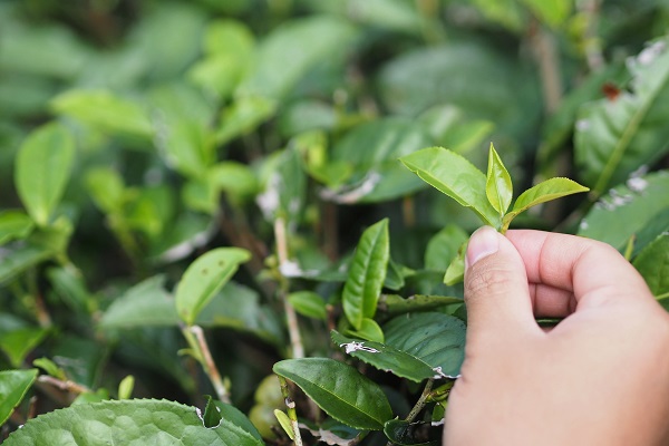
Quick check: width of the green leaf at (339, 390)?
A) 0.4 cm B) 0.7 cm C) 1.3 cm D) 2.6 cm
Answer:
D
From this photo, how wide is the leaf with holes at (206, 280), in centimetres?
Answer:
2.1 cm.
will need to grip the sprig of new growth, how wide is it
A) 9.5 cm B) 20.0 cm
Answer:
A
